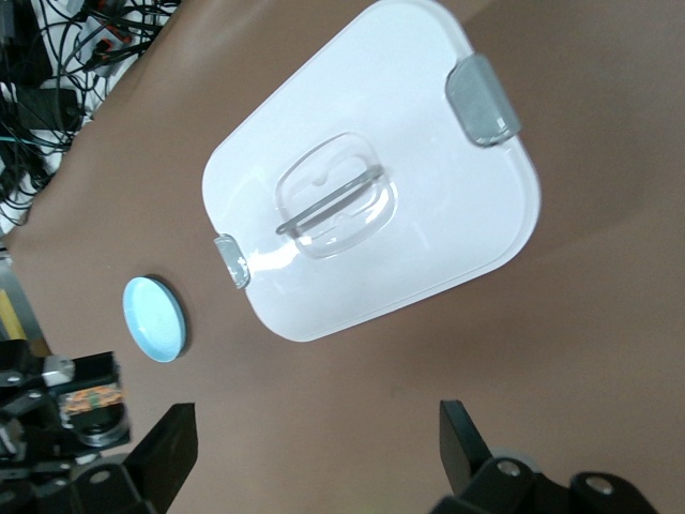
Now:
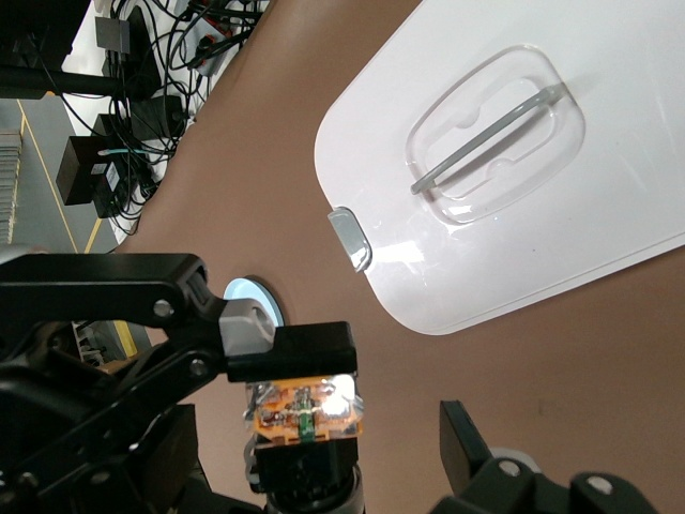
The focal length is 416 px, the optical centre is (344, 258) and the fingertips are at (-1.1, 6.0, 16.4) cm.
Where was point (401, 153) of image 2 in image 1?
[272, 197]
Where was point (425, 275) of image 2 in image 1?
[290, 295]
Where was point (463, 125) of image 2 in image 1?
[317, 183]
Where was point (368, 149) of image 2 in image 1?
[247, 189]
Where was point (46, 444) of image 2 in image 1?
out of view
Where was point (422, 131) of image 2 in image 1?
[287, 182]
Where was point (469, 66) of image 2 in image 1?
[321, 139]
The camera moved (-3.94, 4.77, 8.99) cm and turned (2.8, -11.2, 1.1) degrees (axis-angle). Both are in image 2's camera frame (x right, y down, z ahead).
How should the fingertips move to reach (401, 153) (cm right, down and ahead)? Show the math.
Match in image 1: (272, 197)
Lens distortion: small
With the camera's turn undone = (272, 197) rotated by (-2.8, 11.2, -1.1) degrees = (353, 219)
Disparity in y = 219 - 153 = 66 px
Pixels from centre = 219 - 258 = -39 px
Depth = (focal length × move down - pixels from centre × move ahead) / disparity = (416 × 4.77 - (-39) × 8.99) / 66 = (1984.32 - (-350.61)) / 66 = 2334.93 / 66 = 35.4 cm
Right of the camera = (x - centre x) × depth / focal length = (401 - 344) × 35.4 / 416 = 4.9 cm
Down from the camera = (y - centre y) × depth / focal length = (153 - 258) × 35.4 / 416 = -8.9 cm
Offset = (right, down, depth) - fingertips = (4.9, -8.9, 35.4) - (-1.1, 6.0, 16.4) = (6.0, -14.9, 19.0) cm
Between the fingers? no
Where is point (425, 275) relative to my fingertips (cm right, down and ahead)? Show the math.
Match in image 1: (290, 295)
Lens distortion: small
With the camera's turn undone = (290, 295) rotated by (-2.8, 11.2, -1.1) degrees = (373, 316)
Disparity in x = 373 - 425 = -52 px
Pixels from centre = 373 - 344 = 29 px
Depth = (focal length × move right - pixels from centre × move ahead) / disparity = (416 × (-3.94) - 29 × 8.99) / (-52) = (-1639.04 - 260.71) / (-52) = -1899.75 / (-52) = 36.5 cm
Right of the camera = (x - centre x) × depth / focal length = (425 - 344) × 36.5 / 416 = 7.1 cm
Down from the camera = (y - centre y) × depth / focal length = (275 - 258) × 36.5 / 416 = 1.5 cm
Offset = (right, down, depth) - fingertips = (7.1, 1.5, 36.5) - (-1.1, 6.0, 16.4) = (8.2, -4.5, 20.1) cm
Between the fingers? no
